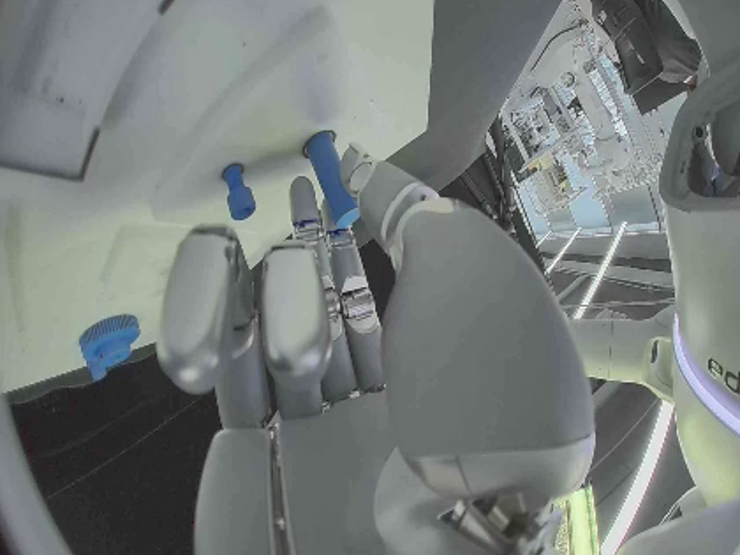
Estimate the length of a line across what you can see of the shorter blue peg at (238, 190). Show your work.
Actual span ≈ 2.4 cm
Edge pixels: (234, 163), (244, 219)
Span in the image = √((244 − 234)² + (219 − 163)²) = 57 px
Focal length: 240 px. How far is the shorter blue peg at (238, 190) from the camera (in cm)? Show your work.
Distance from the camera = focal length × actual span ÷ span in the image = 240 × 2.4 ÷ 57 = 10.1 cm
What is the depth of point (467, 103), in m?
0.238
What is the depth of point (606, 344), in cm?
31.4
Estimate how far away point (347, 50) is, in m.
0.094
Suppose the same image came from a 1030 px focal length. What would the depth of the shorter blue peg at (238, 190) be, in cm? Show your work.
Distance from the camera = focal length × actual span ÷ span in the image = 1030 × 2.4 ÷ 57 = 43.4 cm
